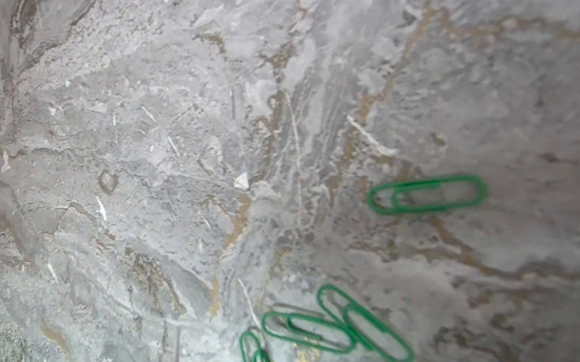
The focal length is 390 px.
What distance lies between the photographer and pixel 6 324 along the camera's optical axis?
0.700 ft

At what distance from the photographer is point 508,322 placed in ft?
0.38

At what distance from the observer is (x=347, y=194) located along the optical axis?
0.13 m

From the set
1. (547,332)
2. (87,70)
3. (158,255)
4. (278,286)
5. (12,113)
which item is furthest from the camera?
(12,113)

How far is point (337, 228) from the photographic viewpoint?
133mm

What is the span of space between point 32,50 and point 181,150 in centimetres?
13.8

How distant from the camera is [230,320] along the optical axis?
14.7 cm

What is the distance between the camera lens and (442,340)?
121 mm

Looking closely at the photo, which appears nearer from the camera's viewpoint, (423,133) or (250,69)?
(423,133)

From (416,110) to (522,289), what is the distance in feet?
0.16

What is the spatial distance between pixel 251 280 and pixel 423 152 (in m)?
0.07

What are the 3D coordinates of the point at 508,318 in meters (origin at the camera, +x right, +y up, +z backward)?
(0.051, -0.032, -0.116)

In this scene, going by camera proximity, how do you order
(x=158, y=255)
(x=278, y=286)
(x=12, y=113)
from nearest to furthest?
(x=278, y=286), (x=158, y=255), (x=12, y=113)

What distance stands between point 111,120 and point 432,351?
0.500 feet

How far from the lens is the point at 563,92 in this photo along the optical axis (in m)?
0.11

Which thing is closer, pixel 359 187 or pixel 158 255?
pixel 359 187

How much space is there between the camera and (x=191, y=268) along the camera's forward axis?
155 millimetres

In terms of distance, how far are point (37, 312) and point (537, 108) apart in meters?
0.24

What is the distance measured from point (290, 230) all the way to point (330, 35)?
0.06m

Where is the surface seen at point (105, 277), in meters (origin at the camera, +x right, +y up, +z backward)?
(-0.090, -0.045, -0.176)

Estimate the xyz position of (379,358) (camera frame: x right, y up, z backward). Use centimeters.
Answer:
(2.4, -4.8, -12.7)

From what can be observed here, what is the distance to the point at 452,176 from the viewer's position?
0.12 m

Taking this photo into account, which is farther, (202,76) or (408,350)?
(202,76)
